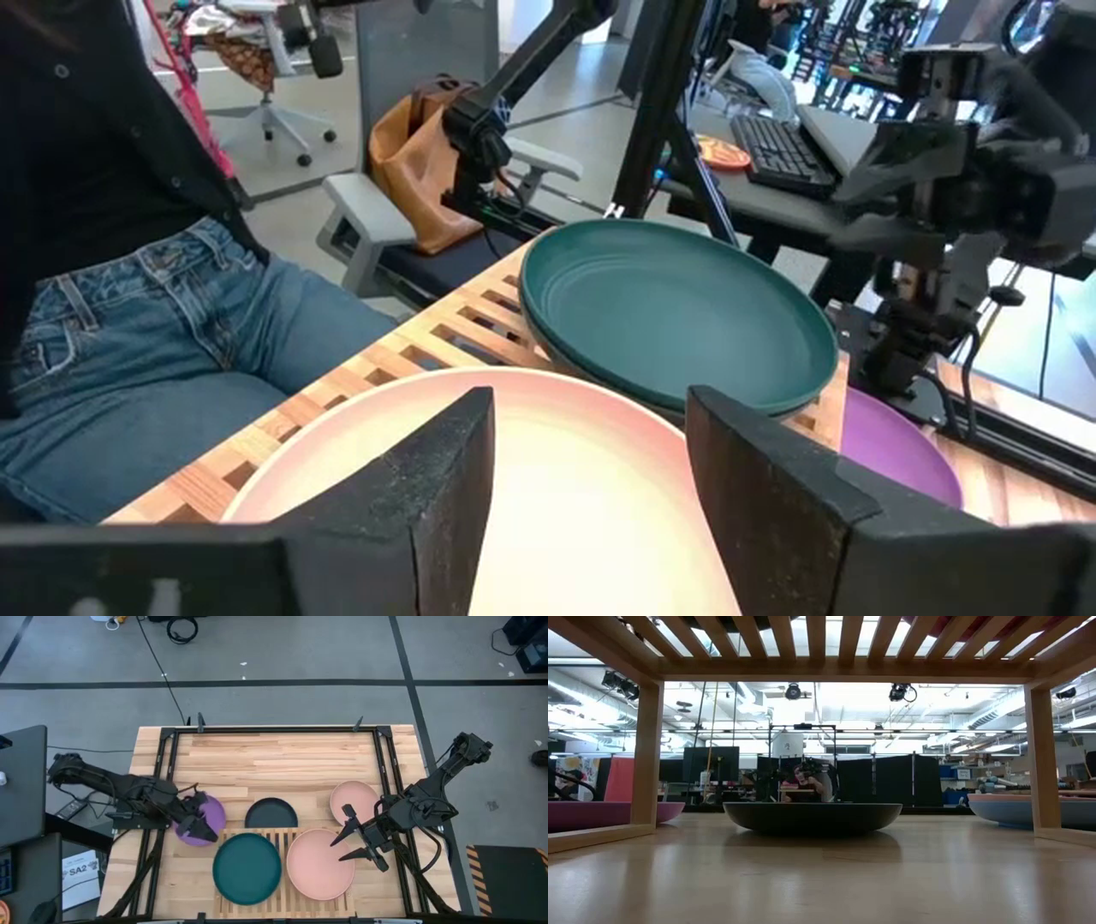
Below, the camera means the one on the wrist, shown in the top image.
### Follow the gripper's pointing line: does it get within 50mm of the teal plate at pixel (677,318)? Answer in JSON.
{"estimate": false}

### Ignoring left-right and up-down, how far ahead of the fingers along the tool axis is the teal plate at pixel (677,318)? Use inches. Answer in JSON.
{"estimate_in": 9.1}

